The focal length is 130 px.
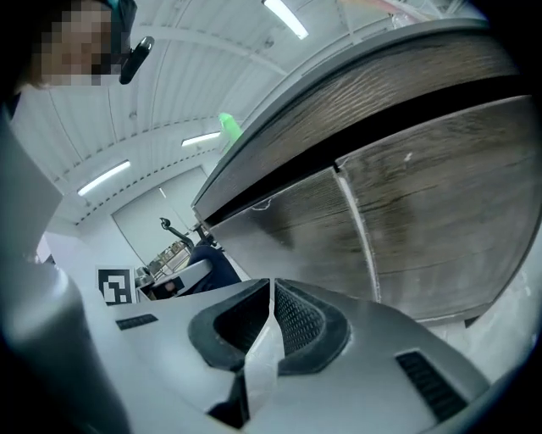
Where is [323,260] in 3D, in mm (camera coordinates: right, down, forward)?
(92, 79, 212)

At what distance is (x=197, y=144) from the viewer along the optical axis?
338.9cm

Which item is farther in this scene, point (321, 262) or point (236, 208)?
point (236, 208)

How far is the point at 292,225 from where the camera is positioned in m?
0.204

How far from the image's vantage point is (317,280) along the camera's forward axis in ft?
0.838

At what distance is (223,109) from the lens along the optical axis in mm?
2659

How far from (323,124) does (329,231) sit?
0.138m

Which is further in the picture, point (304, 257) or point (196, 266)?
point (304, 257)

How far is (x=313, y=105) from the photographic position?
9.9cm

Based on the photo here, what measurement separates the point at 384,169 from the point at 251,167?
162mm

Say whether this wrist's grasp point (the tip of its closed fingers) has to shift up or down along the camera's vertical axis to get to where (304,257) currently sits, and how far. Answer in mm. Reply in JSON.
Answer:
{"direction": "down", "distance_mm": 25}

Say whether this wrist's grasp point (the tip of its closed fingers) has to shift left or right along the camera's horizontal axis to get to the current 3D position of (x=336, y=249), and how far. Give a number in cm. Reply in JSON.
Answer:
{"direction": "right", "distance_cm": 10.8}

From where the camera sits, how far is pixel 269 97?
9.215 feet

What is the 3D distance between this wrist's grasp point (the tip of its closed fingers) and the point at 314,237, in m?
0.117

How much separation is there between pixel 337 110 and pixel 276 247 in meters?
0.235

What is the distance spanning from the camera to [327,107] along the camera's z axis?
0.095 metres

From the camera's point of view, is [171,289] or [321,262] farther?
[321,262]

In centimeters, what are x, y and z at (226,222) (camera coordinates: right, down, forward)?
(-10.9, 1.6, 29.5)

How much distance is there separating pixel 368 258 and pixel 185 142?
3.620 metres

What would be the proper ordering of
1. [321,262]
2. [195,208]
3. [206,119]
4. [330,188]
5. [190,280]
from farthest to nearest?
[206,119]
[195,208]
[321,262]
[190,280]
[330,188]

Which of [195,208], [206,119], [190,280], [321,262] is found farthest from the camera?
[206,119]

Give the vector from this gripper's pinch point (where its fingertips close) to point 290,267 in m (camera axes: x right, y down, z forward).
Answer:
(0.048, 0.061, 0.164)

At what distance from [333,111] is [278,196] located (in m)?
0.125

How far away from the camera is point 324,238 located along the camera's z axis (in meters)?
0.186

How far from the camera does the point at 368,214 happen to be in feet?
0.441

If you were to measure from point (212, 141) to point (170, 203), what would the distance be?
8.135 feet

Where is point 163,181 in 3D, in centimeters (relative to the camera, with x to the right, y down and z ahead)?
(-342.4, -107.1, 323.6)
